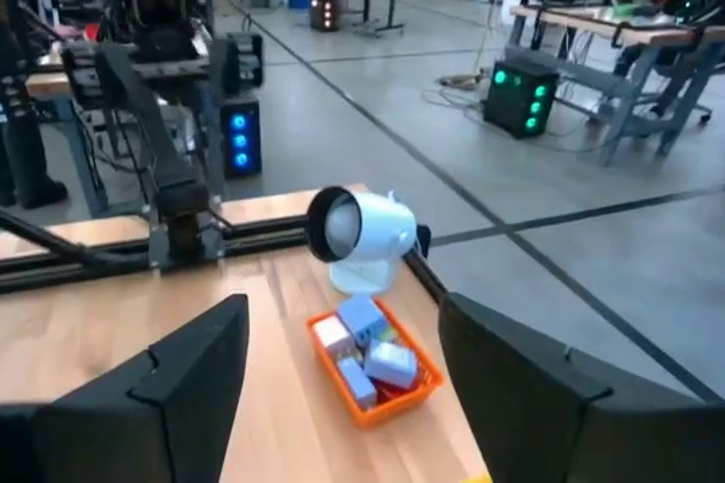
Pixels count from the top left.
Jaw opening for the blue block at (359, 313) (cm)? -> 4.5 centimetres.
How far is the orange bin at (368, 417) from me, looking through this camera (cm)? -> 48.0 centimetres.
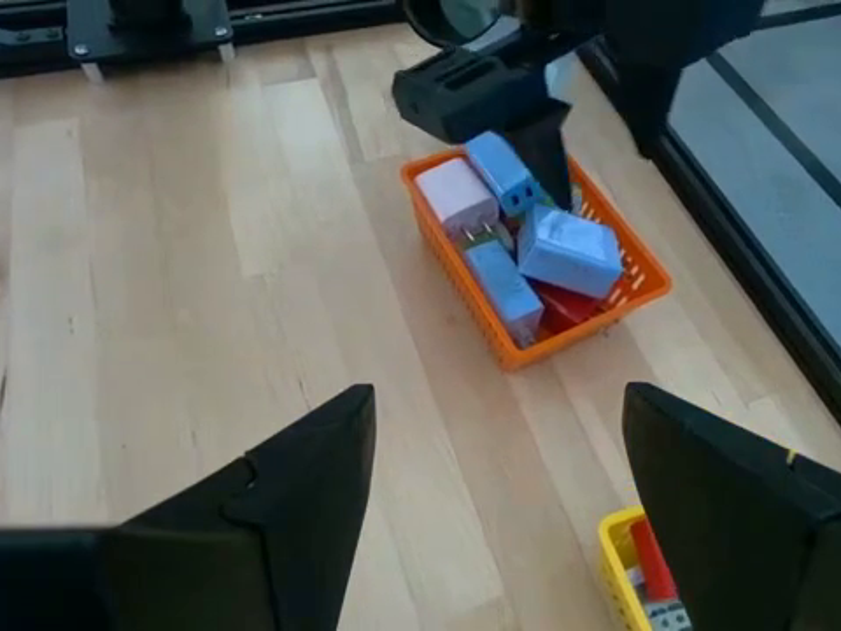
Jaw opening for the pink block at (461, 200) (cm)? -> 3.5 centimetres.
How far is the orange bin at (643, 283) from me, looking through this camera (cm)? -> 35.0 centimetres.
